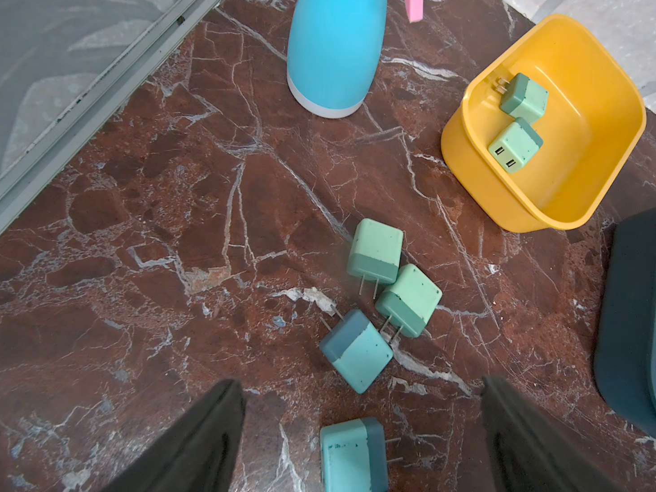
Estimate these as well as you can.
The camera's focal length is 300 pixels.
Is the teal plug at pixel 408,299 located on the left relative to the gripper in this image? No.
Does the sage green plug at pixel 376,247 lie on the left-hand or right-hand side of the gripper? From what I can see, right.
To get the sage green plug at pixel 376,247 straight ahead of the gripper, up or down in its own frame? Shift down.
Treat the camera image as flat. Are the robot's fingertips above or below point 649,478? The robot's fingertips appear above point 649,478 in the camera image.
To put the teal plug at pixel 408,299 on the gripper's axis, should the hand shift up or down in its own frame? It's down in the gripper's frame.
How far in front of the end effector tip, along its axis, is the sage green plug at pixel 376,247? 159mm forward.
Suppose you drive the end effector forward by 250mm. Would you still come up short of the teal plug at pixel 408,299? No.
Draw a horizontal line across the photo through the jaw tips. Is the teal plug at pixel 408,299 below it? No.
